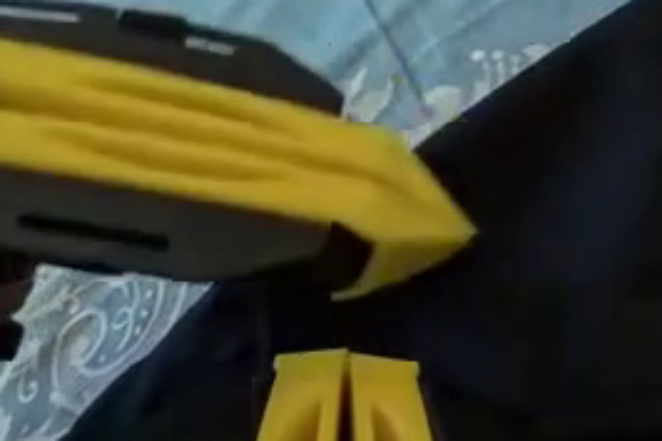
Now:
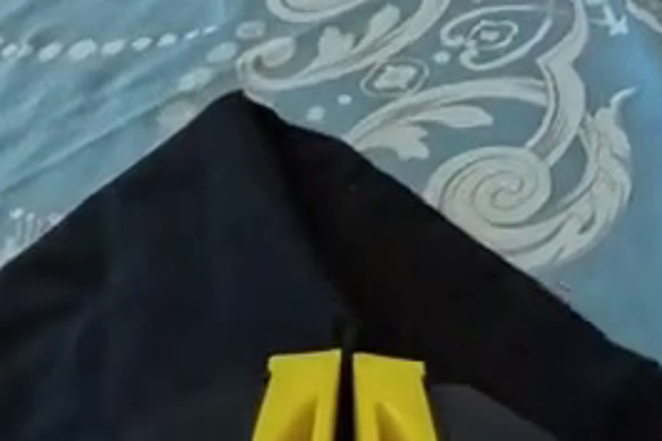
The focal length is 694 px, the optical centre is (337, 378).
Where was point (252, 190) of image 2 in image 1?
out of view
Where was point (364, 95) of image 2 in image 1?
out of view
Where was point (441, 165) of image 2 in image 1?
out of view
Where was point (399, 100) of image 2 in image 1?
out of view
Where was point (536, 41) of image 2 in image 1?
out of view
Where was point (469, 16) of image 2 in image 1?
out of view
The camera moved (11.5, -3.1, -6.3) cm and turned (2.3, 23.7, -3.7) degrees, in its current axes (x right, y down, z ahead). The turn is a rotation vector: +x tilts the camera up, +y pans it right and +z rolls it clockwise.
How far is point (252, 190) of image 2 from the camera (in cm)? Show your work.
Match in image 1: out of view, so can't triangulate
Estimated depth ≈ 27.2 cm
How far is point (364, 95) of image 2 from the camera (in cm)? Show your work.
Match in image 1: out of view, so can't triangulate
Estimated depth ≈ 31.4 cm
